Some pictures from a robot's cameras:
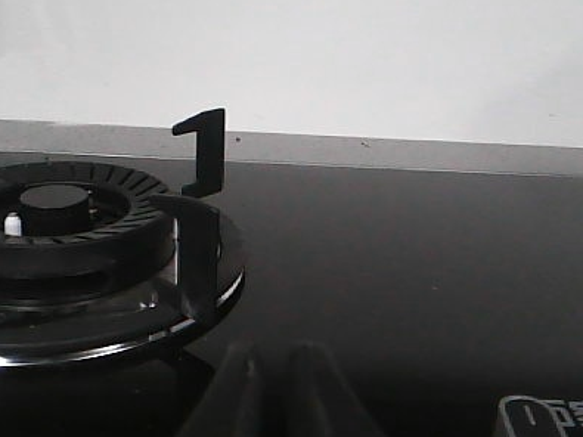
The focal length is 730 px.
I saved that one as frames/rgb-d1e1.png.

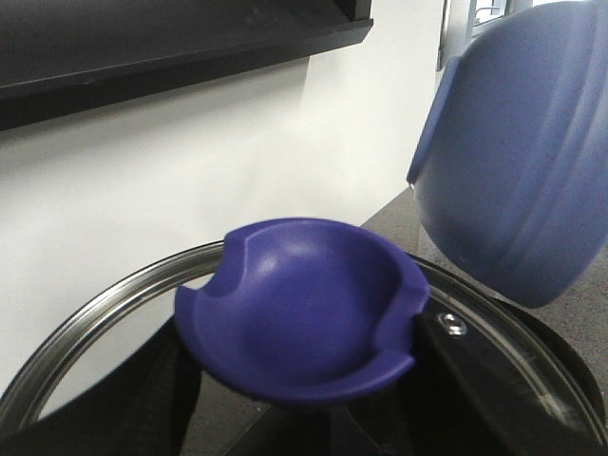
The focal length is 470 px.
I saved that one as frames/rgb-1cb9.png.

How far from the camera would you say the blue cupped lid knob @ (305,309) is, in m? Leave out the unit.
0.120
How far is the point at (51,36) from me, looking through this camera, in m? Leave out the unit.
0.249
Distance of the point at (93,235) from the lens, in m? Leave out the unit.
0.360
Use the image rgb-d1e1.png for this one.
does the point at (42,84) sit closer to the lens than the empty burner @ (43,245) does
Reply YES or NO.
NO.
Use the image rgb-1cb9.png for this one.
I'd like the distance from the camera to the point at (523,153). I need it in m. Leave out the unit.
0.203
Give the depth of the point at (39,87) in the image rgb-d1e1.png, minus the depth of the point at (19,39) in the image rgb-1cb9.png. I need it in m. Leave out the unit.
0.340
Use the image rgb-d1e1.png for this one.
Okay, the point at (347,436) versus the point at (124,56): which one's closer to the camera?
point at (347,436)
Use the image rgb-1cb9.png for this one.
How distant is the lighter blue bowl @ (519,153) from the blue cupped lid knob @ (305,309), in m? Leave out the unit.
0.135
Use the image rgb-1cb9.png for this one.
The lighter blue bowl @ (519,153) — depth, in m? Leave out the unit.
0.205
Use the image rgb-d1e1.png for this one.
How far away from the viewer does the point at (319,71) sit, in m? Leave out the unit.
0.584
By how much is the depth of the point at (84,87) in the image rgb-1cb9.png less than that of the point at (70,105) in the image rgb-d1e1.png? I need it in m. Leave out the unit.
0.328
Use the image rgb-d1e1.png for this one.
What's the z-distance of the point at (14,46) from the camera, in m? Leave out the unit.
0.563
